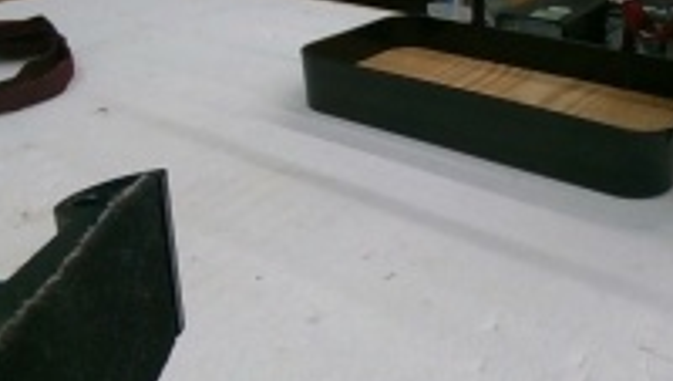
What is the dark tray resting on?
A white surface.
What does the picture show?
It shows a white tabletop with a dark-sided tray, a dark reddish curved object and part of a gripper in view.
So how far is the black tray seen at (499, 123) from the spot at pixel (378, 328), in mm?
~125 mm
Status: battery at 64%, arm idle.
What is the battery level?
64%
The spot at pixel (186, 82) vs the spot at pixel (351, 230), which is nearer the lens?
the spot at pixel (351, 230)
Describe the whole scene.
A dark, round-cornered tray with a wood-look base sits on a white surface with a few small marks. A dark reddish band-like object is at the upper left, and a dark gripper part shows at the lower left. The background at the top right is dark and cluttered.
